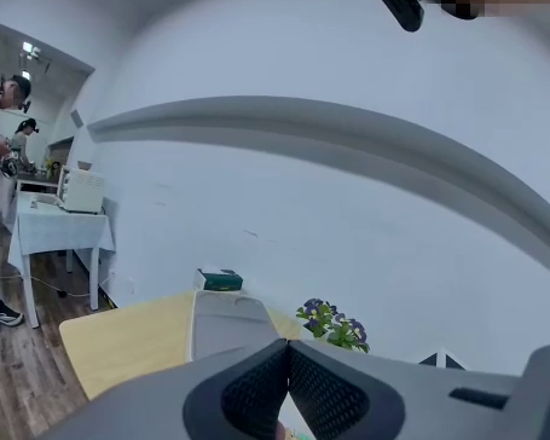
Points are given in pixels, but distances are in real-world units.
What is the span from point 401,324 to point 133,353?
31.52 inches

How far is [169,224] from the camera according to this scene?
2.977 ft

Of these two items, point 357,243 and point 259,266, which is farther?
point 259,266

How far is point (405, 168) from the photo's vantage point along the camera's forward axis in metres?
0.57

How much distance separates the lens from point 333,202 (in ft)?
2.12

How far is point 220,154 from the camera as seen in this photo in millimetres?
838

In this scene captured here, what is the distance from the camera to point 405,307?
0.51m

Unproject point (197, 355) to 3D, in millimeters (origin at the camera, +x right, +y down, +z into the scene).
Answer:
(-132, 219, 237)

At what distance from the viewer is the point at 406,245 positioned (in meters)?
0.54

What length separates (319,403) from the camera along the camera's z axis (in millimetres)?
55

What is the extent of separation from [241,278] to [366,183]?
0.58 meters

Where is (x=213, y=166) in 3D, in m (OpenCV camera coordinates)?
(-0.288, -0.258, 0.844)

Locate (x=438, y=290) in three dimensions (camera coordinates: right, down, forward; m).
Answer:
(0.583, 0.229, 0.479)

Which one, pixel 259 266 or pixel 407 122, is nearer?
pixel 407 122

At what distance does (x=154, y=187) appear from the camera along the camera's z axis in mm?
986

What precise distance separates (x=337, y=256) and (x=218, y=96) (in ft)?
2.59

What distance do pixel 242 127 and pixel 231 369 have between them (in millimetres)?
910

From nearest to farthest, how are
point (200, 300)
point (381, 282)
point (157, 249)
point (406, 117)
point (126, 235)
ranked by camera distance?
point (200, 300) → point (406, 117) → point (381, 282) → point (157, 249) → point (126, 235)

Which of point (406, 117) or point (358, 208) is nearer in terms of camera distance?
point (406, 117)

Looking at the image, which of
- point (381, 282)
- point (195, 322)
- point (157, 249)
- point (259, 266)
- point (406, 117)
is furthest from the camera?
point (157, 249)

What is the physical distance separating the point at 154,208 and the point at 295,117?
88.2 cm

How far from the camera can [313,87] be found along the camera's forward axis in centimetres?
54.9

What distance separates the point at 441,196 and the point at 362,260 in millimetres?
380
